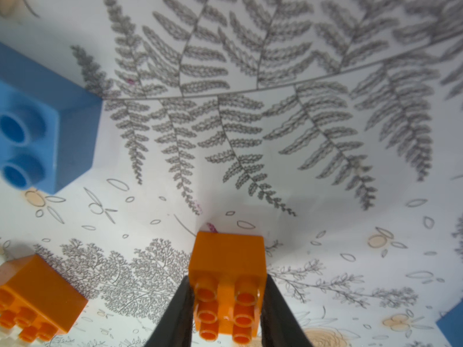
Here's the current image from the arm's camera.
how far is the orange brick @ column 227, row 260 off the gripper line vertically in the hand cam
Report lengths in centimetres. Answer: 2.1 cm up.
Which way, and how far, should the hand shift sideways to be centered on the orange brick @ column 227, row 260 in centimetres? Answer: 0.1 cm right.
